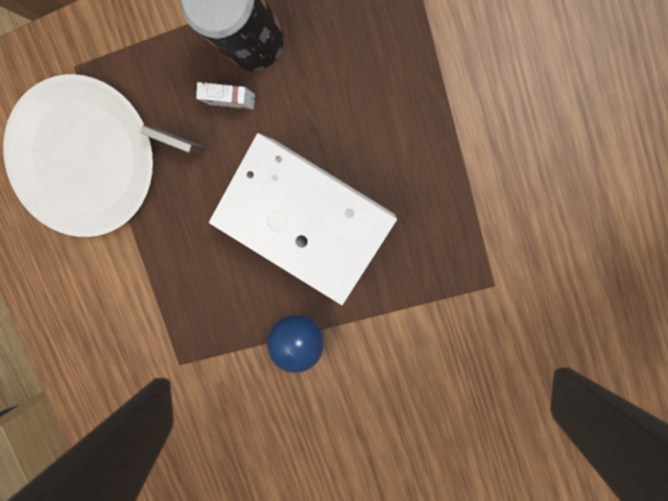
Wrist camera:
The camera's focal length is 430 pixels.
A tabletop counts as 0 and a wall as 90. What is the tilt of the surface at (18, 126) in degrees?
24

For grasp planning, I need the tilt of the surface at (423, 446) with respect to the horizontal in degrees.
0

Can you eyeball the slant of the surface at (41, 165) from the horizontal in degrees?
0

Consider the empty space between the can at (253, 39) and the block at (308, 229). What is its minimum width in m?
0.076

